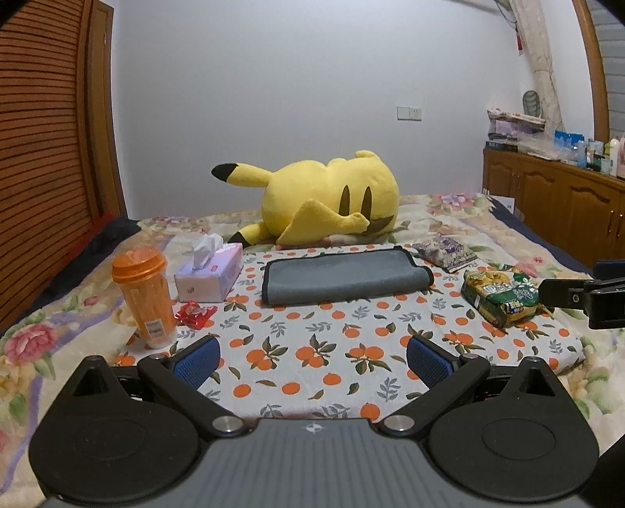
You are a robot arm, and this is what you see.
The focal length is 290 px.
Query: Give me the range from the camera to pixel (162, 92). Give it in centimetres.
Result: Roughly 142.5 cm.
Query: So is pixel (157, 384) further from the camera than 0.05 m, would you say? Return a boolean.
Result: true
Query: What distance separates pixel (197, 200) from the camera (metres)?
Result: That's 1.768 m.
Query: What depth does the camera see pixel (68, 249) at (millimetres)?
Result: The depth is 639 mm.
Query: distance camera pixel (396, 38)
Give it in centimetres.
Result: That's 138.5 cm.
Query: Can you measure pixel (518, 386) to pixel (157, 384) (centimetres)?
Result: ~10.9 cm
